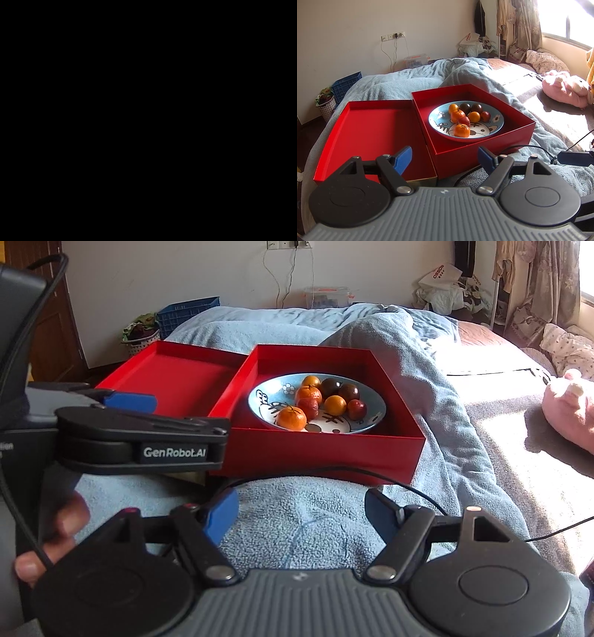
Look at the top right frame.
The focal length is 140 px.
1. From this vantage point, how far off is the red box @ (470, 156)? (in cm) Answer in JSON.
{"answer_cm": 23.4}
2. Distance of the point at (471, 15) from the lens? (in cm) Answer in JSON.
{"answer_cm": 199.4}
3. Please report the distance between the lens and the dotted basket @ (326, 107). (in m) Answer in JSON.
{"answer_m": 1.334}
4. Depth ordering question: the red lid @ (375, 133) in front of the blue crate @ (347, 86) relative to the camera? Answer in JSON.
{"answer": true}
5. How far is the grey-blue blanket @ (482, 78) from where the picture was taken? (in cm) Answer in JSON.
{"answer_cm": 53.4}
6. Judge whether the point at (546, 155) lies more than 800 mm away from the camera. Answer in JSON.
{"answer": false}
